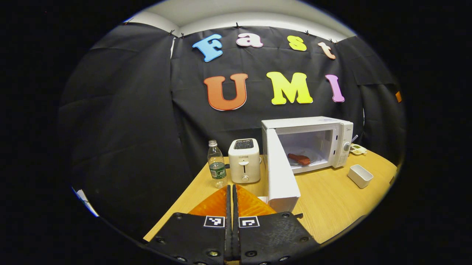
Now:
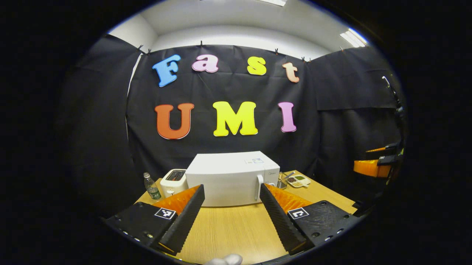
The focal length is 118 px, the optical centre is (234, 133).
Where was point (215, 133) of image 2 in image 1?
[273, 101]
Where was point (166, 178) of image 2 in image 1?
[234, 147]
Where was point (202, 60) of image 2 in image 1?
[244, 37]
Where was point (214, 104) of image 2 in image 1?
[268, 74]
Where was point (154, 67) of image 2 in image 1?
[194, 45]
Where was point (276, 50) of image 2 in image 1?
[306, 31]
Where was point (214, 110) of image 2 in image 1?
[269, 79]
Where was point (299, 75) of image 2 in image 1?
[334, 53]
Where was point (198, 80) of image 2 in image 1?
[247, 54]
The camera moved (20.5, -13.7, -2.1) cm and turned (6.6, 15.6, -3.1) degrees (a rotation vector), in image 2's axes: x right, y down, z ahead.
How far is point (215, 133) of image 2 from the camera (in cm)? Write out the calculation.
Match in image 1: (273, 101)
Lens distortion: too large to triangulate
Depth by eye: about 85.3 cm
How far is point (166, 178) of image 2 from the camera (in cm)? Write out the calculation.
Match in image 1: (234, 147)
Lens distortion: too large to triangulate
Depth by eye: about 47.1 cm
